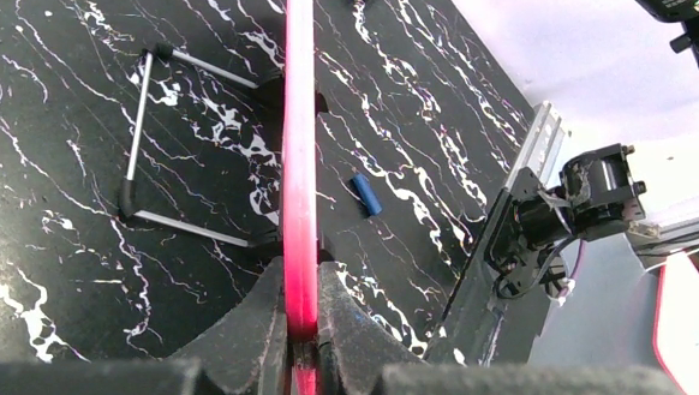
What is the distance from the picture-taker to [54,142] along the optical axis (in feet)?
1.084

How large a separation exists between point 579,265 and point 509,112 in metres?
0.239

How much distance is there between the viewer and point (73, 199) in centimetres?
32.5

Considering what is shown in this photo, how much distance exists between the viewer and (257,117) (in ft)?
1.502

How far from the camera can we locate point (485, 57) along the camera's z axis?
2.630 feet

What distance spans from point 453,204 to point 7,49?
45.2 cm

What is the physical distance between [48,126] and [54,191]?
1.85 inches

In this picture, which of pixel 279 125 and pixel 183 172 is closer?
pixel 183 172

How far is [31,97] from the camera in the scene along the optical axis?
0.332 metres

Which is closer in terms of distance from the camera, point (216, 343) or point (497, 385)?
point (497, 385)

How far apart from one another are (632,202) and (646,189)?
19 mm

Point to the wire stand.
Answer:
(172, 141)

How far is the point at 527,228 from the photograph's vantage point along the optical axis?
0.634 meters

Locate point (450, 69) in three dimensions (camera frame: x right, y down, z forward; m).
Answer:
(0.136, -0.174, 0.719)

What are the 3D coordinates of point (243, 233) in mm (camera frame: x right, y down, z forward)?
(-84, 28, 402)

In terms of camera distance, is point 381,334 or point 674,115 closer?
point 381,334

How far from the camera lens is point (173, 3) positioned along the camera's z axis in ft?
1.451

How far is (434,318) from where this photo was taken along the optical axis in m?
0.508
